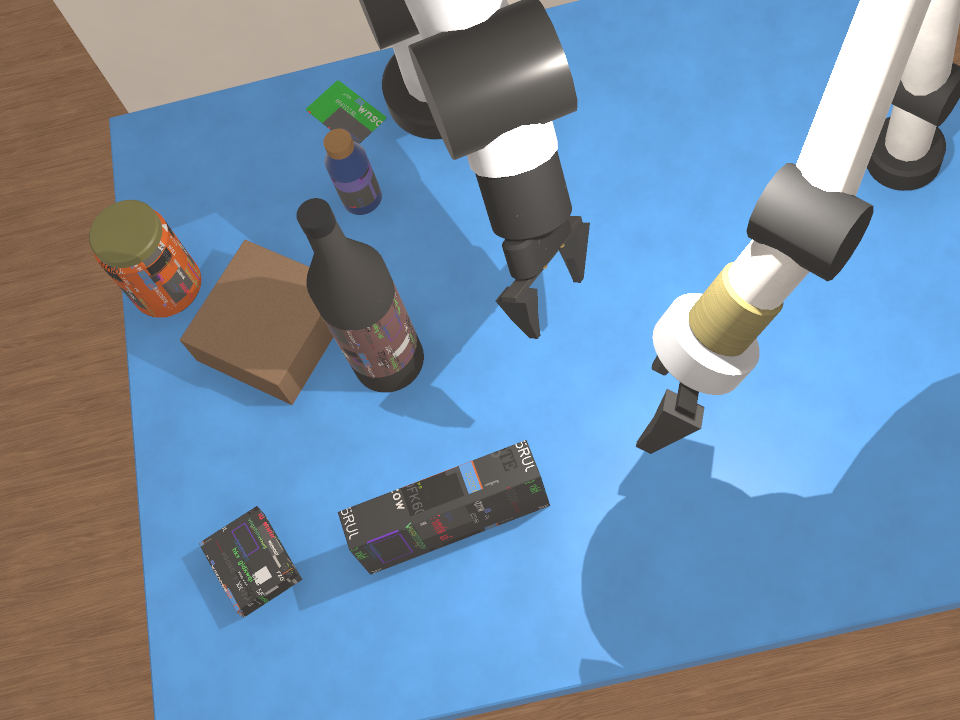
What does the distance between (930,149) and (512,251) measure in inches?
20.19

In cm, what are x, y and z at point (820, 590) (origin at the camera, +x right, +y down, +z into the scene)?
(31.6, 21.4, 119.8)

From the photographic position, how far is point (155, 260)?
4.356ft

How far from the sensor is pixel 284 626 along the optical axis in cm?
125.9

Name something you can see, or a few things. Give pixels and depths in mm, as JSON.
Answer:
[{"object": "bottle", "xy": [359, 303], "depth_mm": 1174}, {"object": "card", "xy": [346, 112], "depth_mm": 1502}]

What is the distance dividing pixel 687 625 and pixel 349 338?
0.416 meters

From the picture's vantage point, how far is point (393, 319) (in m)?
1.233

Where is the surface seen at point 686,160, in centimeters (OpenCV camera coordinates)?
(22.5, -21.8, 140.9)

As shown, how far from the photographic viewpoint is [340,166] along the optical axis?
136.2cm

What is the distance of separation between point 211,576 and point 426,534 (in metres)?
0.235

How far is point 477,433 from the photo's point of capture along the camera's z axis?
51.68 inches

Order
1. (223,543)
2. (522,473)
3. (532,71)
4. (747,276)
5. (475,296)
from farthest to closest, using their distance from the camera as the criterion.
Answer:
(475,296) > (223,543) > (522,473) > (532,71) > (747,276)

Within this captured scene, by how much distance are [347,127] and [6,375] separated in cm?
125.8

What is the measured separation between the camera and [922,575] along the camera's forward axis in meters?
1.190

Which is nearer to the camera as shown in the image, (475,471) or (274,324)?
(475,471)

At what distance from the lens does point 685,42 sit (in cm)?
147.3

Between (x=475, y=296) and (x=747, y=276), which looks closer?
(x=747, y=276)

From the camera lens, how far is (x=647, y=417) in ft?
4.242
